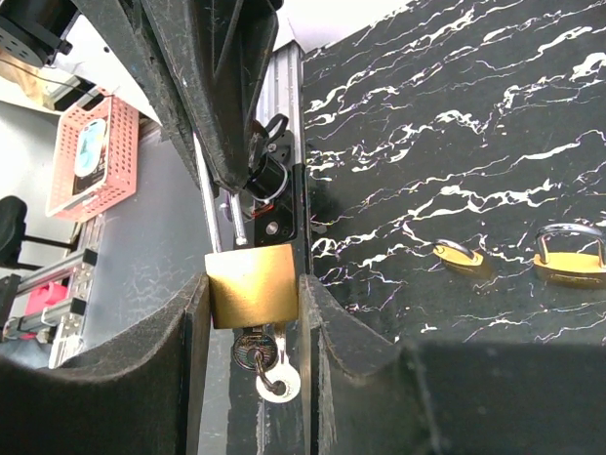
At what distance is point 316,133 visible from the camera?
2.142ft

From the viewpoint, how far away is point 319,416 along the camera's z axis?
0.307ft

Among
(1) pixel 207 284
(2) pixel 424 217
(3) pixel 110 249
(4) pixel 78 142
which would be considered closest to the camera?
(1) pixel 207 284

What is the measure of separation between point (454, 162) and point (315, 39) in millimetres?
410

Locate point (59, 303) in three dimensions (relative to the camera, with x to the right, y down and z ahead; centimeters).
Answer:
(-49.1, 15.2, 81.8)

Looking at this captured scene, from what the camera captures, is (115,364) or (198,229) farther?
(198,229)

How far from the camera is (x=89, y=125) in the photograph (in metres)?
0.985

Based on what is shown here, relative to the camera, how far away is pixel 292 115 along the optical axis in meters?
0.706

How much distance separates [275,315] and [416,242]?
14.73 inches

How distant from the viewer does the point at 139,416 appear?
6.5 cm

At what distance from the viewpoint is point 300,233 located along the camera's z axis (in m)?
0.583

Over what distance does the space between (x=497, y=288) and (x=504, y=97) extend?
0.766 ft

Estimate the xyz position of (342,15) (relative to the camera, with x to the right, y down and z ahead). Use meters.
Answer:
(0.067, -0.366, 0.736)

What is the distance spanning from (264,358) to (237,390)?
417mm

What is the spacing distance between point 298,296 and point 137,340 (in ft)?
0.221

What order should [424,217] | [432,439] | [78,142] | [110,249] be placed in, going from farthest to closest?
[78,142] > [110,249] > [424,217] > [432,439]

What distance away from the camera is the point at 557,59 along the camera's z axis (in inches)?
19.37

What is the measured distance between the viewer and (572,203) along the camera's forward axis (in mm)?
419

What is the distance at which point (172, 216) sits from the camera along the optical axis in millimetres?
773

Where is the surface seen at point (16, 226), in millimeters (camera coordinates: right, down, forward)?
(-1170, -6, 1649)

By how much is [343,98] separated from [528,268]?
37.1 cm

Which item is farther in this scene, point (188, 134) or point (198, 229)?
point (198, 229)

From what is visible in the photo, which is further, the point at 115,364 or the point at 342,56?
the point at 342,56
